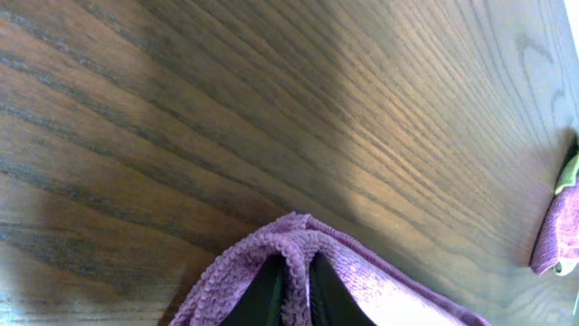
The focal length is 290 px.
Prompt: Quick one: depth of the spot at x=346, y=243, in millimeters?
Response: Approximately 150mm.

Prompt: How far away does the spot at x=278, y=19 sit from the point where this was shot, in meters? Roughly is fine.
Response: About 0.11m.

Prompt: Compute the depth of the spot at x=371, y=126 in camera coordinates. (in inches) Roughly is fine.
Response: Looks like 6in.

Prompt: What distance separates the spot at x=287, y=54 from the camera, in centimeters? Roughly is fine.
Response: It's roughly 11cm from the lens.

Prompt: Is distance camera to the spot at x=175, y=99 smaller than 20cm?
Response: yep

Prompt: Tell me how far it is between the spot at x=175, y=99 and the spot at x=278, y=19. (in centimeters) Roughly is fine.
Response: Roughly 5cm in a straight line.

